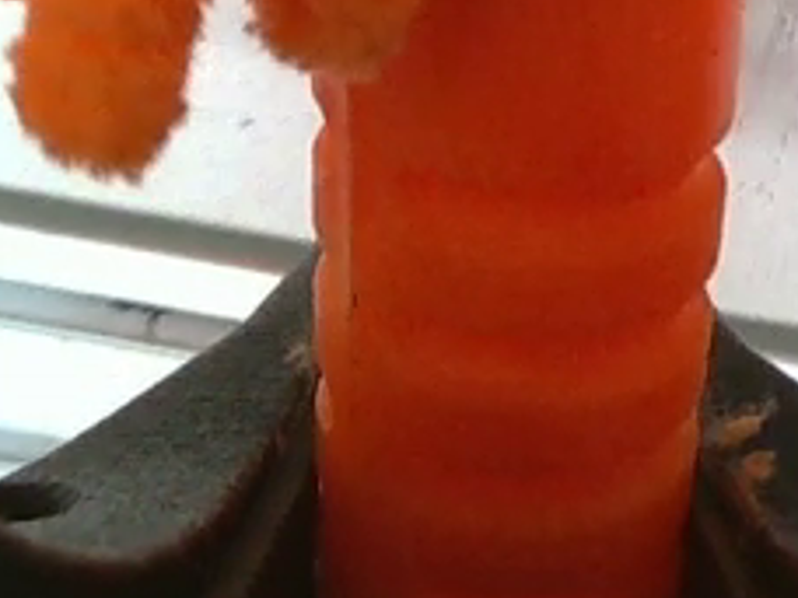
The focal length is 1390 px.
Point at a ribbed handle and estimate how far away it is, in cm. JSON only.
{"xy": [516, 187], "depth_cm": 7.7}
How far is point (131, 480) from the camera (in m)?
0.08
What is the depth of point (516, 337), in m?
0.08
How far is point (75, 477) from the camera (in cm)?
8.0
